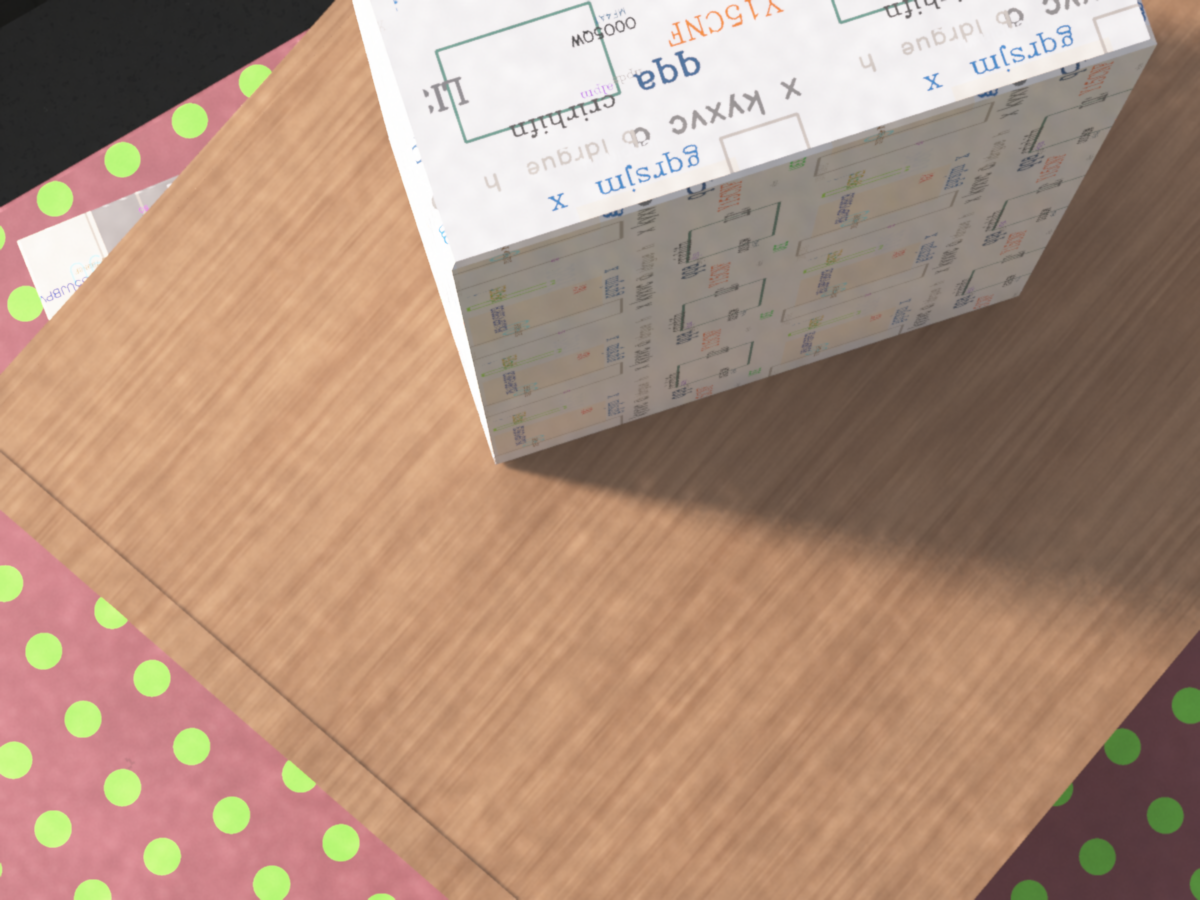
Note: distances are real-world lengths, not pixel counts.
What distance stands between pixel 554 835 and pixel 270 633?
62 millimetres

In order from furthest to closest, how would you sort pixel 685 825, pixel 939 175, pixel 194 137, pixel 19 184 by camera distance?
pixel 19 184 > pixel 194 137 > pixel 685 825 > pixel 939 175

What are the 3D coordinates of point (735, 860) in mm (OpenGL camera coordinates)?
(24, -73, -638)

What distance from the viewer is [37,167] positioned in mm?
2006

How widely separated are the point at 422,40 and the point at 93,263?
0.69 meters

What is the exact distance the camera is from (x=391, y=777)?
0.64 m

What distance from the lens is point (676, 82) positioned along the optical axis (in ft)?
1.58

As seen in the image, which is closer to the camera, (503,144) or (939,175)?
(503,144)

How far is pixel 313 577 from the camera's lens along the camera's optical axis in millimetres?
646

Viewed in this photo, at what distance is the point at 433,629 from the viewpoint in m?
0.65

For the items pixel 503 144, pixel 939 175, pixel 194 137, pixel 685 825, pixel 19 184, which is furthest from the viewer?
pixel 19 184

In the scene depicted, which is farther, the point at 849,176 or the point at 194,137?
the point at 194,137

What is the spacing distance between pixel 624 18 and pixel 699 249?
0.154 feet

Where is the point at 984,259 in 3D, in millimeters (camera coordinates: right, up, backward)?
(64, 32, -604)

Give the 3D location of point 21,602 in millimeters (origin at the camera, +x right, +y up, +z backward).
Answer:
(-188, -49, -1168)

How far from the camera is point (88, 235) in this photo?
115.9 cm

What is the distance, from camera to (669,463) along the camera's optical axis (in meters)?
0.65

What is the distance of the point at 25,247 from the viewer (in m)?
1.16

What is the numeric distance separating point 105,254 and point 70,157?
0.86 meters

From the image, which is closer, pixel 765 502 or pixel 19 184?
pixel 765 502

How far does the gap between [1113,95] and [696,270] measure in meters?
0.07

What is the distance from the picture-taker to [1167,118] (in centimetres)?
65.8

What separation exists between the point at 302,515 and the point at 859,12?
0.654 feet
